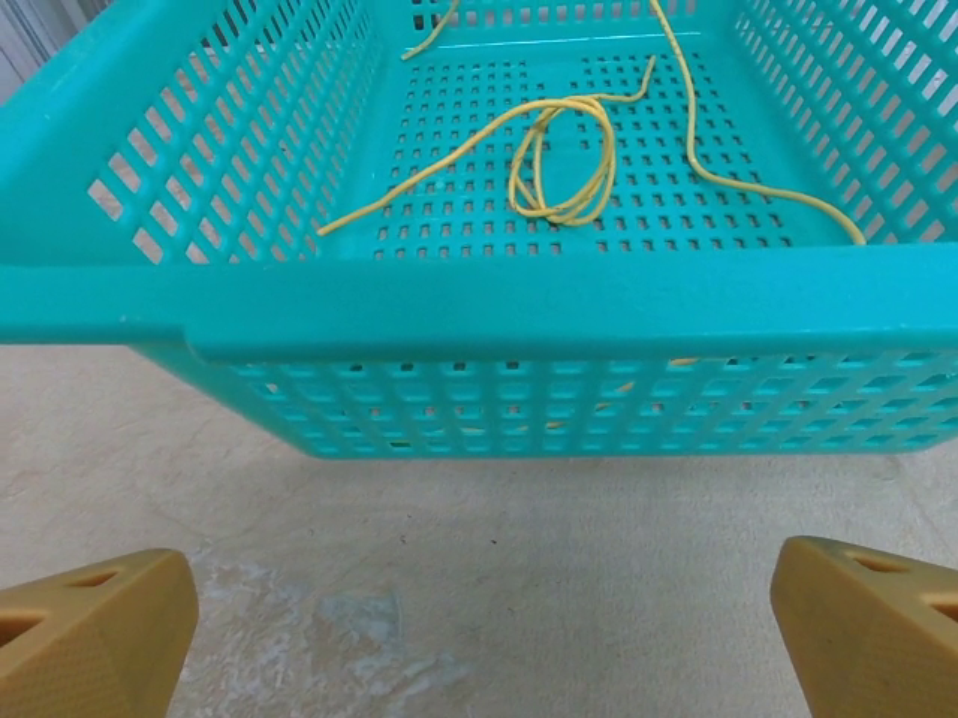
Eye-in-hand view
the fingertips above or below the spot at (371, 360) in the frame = below
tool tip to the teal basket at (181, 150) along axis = 94 mm
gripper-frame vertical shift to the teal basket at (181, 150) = up: 53 mm
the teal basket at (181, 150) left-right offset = left: 80 mm
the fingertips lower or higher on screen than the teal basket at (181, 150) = lower
